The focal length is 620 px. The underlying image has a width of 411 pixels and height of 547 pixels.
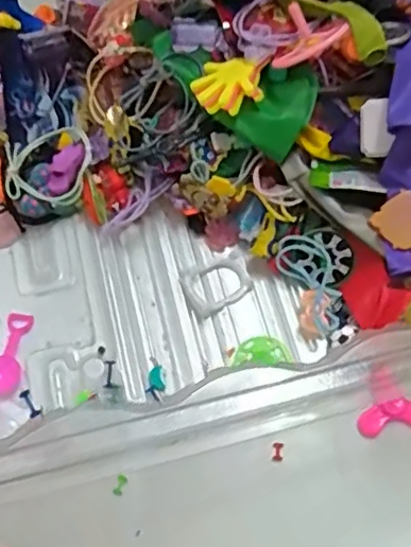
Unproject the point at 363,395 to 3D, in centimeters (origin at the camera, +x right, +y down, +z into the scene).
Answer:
(6.0, 4.6, 23.6)

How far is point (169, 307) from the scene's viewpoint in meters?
0.384

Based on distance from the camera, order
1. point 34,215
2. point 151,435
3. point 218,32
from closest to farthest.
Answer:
1. point 151,435
2. point 218,32
3. point 34,215

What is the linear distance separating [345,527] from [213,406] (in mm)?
164

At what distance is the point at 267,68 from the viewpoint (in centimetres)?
36.4

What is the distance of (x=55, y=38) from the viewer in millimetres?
398

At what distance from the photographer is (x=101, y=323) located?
1.242 feet

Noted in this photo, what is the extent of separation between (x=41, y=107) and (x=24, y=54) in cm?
3.5

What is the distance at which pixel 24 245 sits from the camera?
399mm

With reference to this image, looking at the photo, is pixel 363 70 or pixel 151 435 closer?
pixel 151 435

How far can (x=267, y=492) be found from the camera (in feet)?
1.142

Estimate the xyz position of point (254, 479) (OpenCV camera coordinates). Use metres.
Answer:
(0.027, 0.114, 0.348)

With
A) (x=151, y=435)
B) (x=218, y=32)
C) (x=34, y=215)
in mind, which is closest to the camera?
(x=151, y=435)

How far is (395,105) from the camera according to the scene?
0.325 m

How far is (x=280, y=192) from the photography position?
1.223ft

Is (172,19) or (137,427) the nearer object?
(137,427)

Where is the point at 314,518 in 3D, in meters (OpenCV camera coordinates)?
(0.060, 0.135, 0.347)

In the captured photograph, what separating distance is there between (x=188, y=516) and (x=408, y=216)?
20.6 cm

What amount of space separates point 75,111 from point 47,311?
0.134m

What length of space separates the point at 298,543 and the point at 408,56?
10.77 inches

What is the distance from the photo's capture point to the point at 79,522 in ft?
1.109

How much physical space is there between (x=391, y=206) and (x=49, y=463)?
0.754ft

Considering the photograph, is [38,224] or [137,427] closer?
[137,427]
